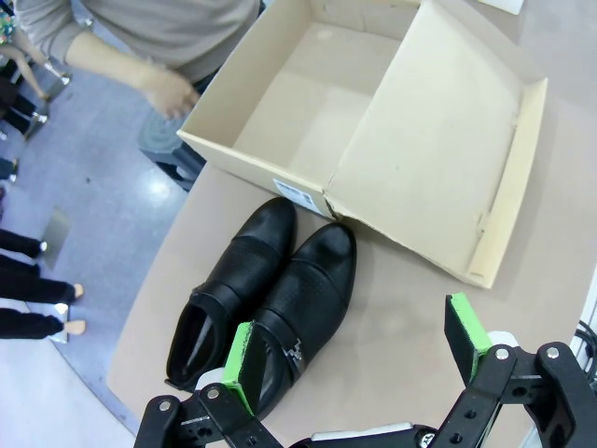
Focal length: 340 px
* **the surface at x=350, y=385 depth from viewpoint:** 39 cm
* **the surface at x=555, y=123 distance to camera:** 40 cm
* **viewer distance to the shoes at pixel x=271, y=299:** 38 cm
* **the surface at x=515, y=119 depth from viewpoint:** 41 cm
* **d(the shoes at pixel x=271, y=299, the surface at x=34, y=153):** 302 cm
